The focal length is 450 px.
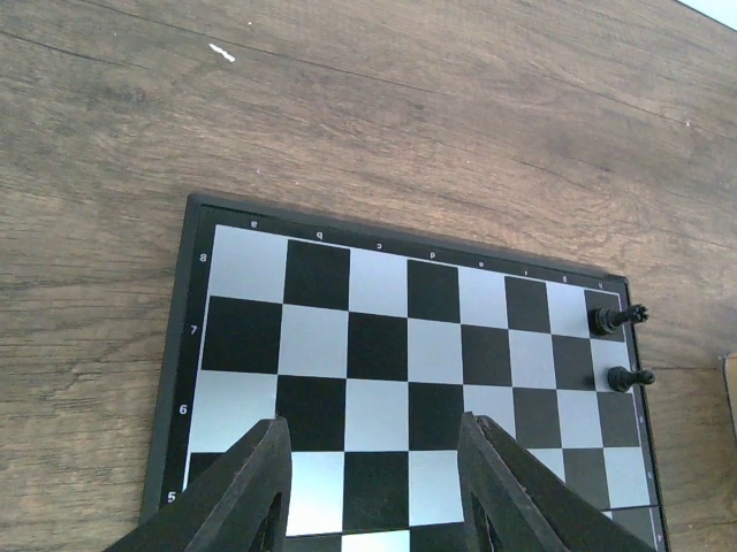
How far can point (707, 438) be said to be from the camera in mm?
319

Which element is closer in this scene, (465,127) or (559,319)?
(559,319)

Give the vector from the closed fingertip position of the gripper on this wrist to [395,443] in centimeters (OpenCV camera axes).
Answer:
(1.0, 4.1, 11.2)

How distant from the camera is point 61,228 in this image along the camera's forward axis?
191 mm

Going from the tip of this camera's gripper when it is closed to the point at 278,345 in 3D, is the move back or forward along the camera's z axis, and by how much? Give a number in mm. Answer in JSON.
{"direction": "forward", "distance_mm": 103}

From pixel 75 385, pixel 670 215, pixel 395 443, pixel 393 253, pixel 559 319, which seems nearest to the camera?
pixel 75 385

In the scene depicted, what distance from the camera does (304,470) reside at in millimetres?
188

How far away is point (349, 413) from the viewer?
0.665 ft

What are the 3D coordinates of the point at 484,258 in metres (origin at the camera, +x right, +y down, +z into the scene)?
(0.064, -0.012, 0.259)

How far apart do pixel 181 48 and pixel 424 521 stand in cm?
26.6

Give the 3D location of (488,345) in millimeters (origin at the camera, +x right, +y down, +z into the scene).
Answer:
(62, 35, 243)

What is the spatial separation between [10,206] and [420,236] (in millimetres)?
187

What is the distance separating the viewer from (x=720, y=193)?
0.418 metres

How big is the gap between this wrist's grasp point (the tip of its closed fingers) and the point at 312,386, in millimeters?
109

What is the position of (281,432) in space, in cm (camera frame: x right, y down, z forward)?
(-1.8, 3.1, 9.1)

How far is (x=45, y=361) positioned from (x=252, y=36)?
20.0cm

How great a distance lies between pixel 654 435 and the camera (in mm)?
299

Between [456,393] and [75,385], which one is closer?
[75,385]

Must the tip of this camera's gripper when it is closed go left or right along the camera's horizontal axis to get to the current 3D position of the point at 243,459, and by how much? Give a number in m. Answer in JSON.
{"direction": "left", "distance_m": 0.021}

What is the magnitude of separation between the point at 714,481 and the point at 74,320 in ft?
1.316

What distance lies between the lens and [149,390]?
0.188 metres

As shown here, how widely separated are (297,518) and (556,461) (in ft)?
0.466

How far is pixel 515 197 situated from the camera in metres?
0.307

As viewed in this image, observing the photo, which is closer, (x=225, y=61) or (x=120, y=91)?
(x=120, y=91)

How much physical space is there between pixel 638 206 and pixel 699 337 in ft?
0.369

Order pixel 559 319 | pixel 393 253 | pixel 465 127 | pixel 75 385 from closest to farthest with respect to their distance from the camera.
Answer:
pixel 75 385, pixel 393 253, pixel 559 319, pixel 465 127

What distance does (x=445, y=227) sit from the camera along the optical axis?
27.6 cm
